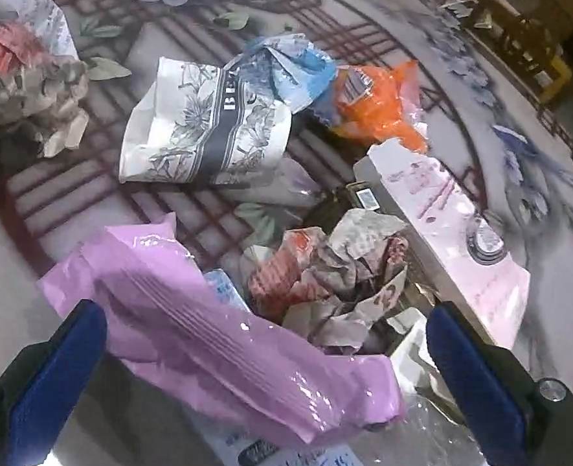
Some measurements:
By my estimate, the spot at 446,260 is 22.1 centimetres from the camera.
The spot at 420,177 and the spot at 269,258 sit about 9.5 centimetres from each other.
The spot at 26,327 and the spot at 471,155 sit about 38.2 centimetres from each other.
In this image, the depth of the spot at 8,94 is roughly 14.7 centimetres.
The estimated depth of the spot at 26,327 from the camera is 15.7 centimetres.
